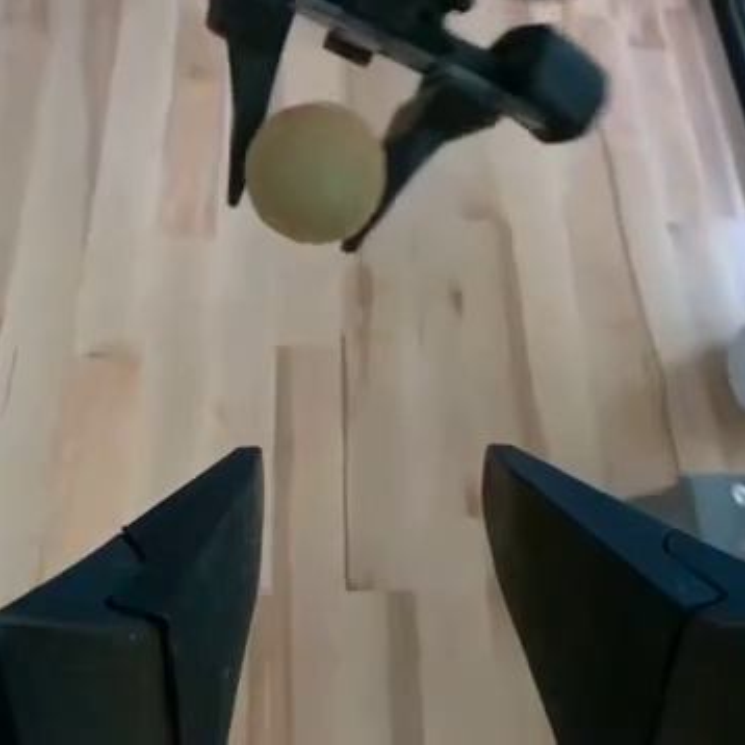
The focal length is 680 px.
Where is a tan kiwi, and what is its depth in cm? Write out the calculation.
Pixel: (317, 152)
Endpoints: (315, 103), (315, 242)
Span in pixels = 242 - 103 = 139 px
Physical span ≈ 4.8 cm
Distance from the camera = focal length × physical span / span in pixels = 680 × 4.8 / 139 = 23.5 cm
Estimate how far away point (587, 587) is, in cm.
7.4
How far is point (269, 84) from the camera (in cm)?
24.9
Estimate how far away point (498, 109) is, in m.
0.254
